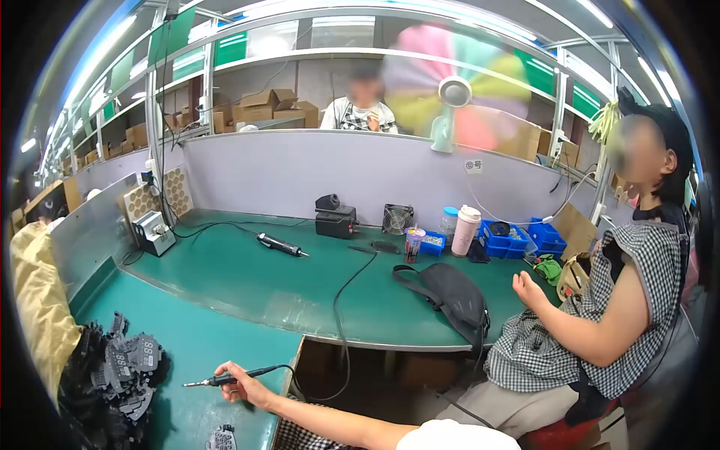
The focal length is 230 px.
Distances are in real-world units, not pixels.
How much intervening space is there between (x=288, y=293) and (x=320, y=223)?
34.6 centimetres

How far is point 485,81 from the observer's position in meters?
0.452

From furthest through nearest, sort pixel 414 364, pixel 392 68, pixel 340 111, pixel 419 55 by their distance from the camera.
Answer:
pixel 340 111 > pixel 414 364 > pixel 392 68 > pixel 419 55

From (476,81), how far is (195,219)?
4.247 feet

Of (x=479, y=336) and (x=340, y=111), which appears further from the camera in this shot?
(x=340, y=111)

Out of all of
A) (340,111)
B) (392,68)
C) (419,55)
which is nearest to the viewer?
(419,55)

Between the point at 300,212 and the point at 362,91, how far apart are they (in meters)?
0.743

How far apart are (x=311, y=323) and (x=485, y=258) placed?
71.8 centimetres

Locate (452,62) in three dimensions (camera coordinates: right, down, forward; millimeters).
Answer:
(234, -446, 442)

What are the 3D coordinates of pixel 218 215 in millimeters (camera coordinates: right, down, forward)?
(-735, -94, 1011)

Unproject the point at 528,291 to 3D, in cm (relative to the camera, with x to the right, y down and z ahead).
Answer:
(41.7, 14.3, 45.7)

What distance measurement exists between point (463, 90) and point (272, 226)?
0.875m

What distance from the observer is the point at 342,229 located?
904mm

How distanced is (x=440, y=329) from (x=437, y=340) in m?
0.041

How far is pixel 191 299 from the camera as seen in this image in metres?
0.550

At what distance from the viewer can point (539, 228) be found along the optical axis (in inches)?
34.31

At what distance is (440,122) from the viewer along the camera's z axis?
70.6 centimetres

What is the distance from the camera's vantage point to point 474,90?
19.25 inches

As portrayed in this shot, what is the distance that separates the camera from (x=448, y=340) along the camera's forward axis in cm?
53.4

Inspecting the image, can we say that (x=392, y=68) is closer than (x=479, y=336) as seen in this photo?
No

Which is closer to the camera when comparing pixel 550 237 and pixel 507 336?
pixel 507 336

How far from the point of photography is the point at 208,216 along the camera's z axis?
3.250 feet

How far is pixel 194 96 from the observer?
251.9cm
